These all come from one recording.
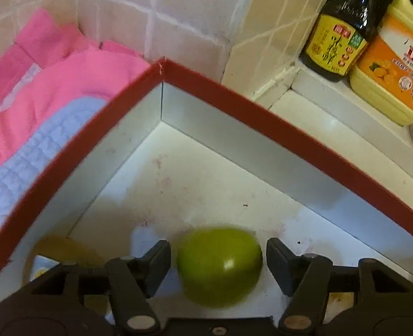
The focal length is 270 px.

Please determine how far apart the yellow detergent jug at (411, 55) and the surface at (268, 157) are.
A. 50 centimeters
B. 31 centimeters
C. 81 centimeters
B. 31 centimeters
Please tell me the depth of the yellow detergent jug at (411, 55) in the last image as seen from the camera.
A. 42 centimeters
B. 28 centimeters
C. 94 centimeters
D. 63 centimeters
B. 28 centimeters
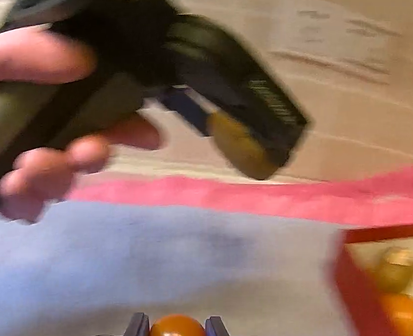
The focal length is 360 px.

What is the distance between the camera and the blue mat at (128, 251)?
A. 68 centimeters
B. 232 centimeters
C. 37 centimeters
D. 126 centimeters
C. 37 centimeters
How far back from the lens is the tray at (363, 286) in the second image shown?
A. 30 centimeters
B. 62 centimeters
A. 30 centimeters
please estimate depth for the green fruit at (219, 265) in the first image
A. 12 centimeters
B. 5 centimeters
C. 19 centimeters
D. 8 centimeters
A. 12 centimeters
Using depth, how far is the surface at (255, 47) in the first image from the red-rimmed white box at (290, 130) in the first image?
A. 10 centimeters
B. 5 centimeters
A. 10 centimeters
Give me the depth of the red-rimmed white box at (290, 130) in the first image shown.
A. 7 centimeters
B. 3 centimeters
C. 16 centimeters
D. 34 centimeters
C. 16 centimeters
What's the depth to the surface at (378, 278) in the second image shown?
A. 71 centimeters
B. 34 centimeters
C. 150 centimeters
B. 34 centimeters
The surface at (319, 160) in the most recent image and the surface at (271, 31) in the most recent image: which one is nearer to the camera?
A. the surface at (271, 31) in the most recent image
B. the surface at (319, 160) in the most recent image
A. the surface at (271, 31) in the most recent image
